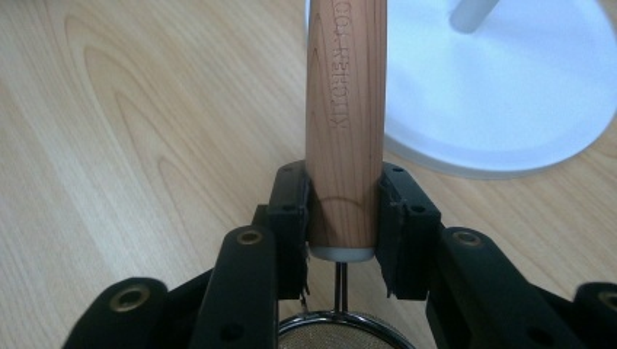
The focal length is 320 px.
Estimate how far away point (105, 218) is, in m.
0.157
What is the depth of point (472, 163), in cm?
17.3
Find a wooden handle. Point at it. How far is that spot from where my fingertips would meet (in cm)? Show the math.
Where the fingertips would meet: at (333, 192), depth ≈ 11.2 cm
Wooden handle: at (345, 87), depth ≈ 8.8 cm
Forward = object depth - fingertip depth = 8.8 - 11.2 = -2.4 cm
Right of the fingertips ≈ 0.2 cm
Down from the fingertips ≈ -3.0 cm
Total distance = √(forward² + right² + down²) = √((-2.4)² + 0.2² + (-3.0)²) = 3.8 cm
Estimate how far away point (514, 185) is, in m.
0.182
